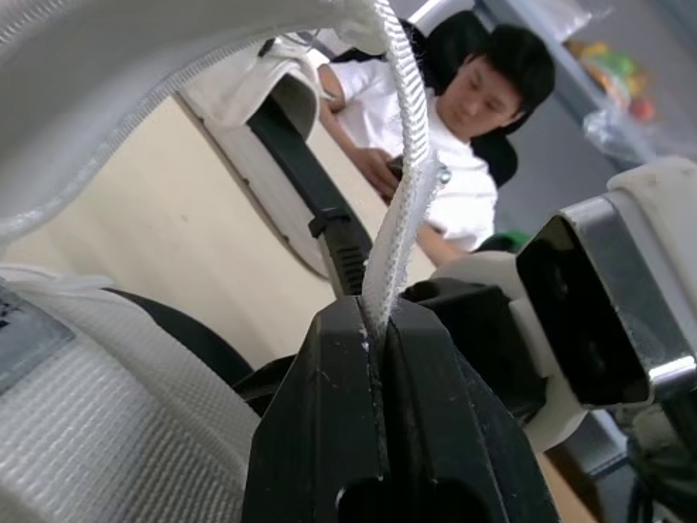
Question: How far does the camera sit from the strap at (118, 31)?
Answer: 3.2 in

Question: Depth of point (662, 233) from the viewer?
Answer: 4.4 in

Question: Between point (680, 163) and point (209, 281), which is further from where the shot was taken?
Answer: point (209, 281)

Question: Depth estimate for point (84, 404), please.
Answer: 2.7 in

Question: Would point (187, 424) be more than 5 in from the camera in this shot?
Answer: no

Question: Depth ordering question: point (98, 120) in front of point (14, 431) relative to the camera?
Answer: no

